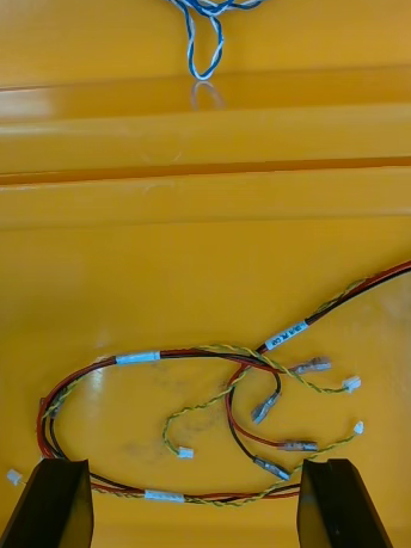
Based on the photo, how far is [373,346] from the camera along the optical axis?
9.30 inches

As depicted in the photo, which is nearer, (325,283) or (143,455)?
(325,283)

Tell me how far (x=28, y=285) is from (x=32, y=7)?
0.411 feet

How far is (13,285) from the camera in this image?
0.233 m

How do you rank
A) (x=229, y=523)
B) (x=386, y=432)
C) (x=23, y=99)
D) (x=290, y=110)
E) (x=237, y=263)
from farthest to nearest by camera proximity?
1. (x=229, y=523)
2. (x=386, y=432)
3. (x=237, y=263)
4. (x=23, y=99)
5. (x=290, y=110)

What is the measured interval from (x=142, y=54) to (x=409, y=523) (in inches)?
11.97

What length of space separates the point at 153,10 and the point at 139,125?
6.9cm

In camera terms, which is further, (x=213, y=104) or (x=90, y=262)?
(x=90, y=262)

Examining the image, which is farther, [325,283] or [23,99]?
[325,283]

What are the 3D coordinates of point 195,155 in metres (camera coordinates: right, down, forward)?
(-0.003, -0.034, 0.134)

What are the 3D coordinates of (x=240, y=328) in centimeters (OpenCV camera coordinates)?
(1.7, 2.7, 23.6)

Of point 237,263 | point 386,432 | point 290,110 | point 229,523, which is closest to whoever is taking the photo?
point 290,110

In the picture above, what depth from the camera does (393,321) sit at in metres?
0.229

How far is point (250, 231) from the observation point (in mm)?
211

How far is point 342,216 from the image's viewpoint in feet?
0.460

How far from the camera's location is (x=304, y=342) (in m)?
0.237

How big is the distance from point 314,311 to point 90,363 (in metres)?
0.119

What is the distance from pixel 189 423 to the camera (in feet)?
0.875

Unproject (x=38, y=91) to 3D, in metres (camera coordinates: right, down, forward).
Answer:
(-0.067, -0.073, 0.183)

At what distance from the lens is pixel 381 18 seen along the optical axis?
0.552ft

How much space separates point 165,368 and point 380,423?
0.392 feet

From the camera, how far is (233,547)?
31.6cm

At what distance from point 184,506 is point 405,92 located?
0.877 ft
